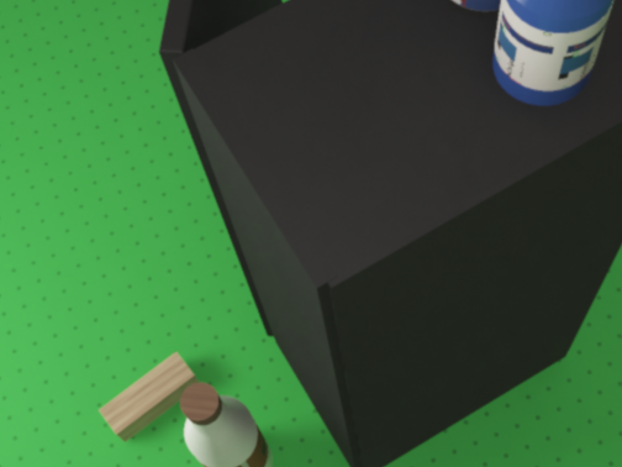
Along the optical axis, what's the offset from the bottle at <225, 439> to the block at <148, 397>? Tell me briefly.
Roughly 16.0 cm farther from the camera.
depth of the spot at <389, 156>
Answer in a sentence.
The depth is 54.1 cm.
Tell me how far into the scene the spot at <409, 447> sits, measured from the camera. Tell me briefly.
Depth: 96.9 cm.
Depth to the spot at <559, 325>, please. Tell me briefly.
About 87.5 cm.
